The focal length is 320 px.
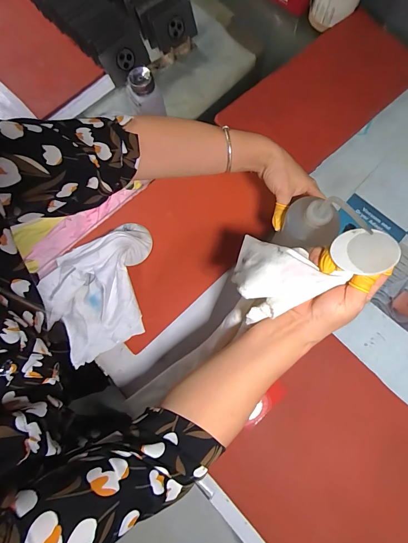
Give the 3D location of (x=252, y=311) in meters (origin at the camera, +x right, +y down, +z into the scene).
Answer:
(0.052, 0.043, 0.349)

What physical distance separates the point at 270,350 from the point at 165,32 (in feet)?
2.118

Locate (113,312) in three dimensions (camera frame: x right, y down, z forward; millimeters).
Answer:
(-145, 66, 516)

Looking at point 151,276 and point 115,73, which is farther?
point 115,73

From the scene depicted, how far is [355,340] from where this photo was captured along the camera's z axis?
517 millimetres

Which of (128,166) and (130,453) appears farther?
(128,166)

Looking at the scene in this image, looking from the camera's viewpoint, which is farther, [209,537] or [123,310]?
[209,537]

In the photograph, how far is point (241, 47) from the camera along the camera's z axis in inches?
28.71

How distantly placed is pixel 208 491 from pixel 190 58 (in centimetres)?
82.4

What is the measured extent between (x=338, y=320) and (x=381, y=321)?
0.846ft

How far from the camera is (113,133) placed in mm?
367

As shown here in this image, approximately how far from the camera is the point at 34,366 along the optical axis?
285 millimetres

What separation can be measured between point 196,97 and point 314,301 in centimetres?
55.7

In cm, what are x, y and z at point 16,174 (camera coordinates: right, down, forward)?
(-16.9, -8.7, 29.2)

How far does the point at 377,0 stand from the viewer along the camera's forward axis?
26.97 inches

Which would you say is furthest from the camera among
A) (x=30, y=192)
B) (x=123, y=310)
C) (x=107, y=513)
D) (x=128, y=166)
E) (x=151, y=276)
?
(x=151, y=276)

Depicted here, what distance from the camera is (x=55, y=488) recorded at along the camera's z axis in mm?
229

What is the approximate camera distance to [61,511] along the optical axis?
0.713 ft

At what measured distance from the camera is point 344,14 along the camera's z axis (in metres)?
0.682

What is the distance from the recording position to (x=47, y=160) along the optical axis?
0.314m

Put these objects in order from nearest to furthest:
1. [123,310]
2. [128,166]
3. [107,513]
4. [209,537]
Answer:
[107,513]
[128,166]
[123,310]
[209,537]

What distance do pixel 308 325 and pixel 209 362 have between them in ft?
0.368

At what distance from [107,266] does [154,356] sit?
15.9 centimetres
